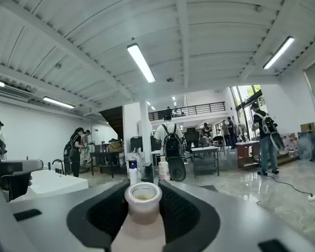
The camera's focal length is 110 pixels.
**Question:** Give the depth of the spot at pixel x=113, y=103 relative to the camera.
A) 8.4 m B) 4.4 m
**Answer:** B)

**Question:** Would the spot at pixel x=166, y=93 be more than 7.6 m from the camera in this shot?
A) Yes B) No
**Answer:** B)

**Question:** From this vantage point, how far off is the spot at pixel x=176, y=56?
A) 2.5 m B) 1.1 m
**Answer:** A)

**Question:** Find the depth of the spot at pixel x=215, y=106.
A) 6.3 m B) 8.8 m C) 17.4 m D) 12.4 m
**Answer:** A)

**Question:** What distance is the spot at pixel x=112, y=66 from the camera at?
A) 1.3 m B) 0.7 m C) 4.7 m D) 2.5 m
**Answer:** D)

**Question:** So how far away from us is the spot at pixel x=94, y=137 in this picture?
A) 5.7 m B) 8.6 m
**Answer:** A)

**Question:** Estimate how far from the lens the spot at pixel x=123, y=69 is.
A) 9.9 m B) 2.7 m C) 19.0 m D) 5.2 m
**Answer:** B)

